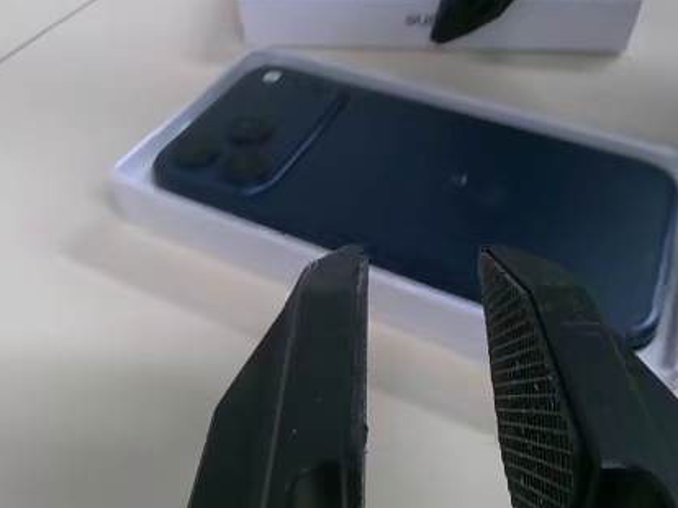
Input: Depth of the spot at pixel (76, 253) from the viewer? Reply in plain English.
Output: Maybe 208 millimeters.
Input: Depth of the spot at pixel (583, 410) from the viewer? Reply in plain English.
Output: Maybe 61 millimeters.
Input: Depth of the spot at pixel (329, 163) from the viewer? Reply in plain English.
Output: Maybe 202 millimeters.
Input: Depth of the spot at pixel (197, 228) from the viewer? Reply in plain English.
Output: Maybe 197 millimeters.
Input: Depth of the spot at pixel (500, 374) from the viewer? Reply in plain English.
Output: Maybe 87 millimeters.
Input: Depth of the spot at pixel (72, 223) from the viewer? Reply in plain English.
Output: Maybe 217 millimeters.
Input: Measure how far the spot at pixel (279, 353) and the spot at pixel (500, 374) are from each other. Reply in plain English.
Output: Around 33 millimeters, point to point.
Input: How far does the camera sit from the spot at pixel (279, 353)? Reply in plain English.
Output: Somewhere near 72 millimeters.
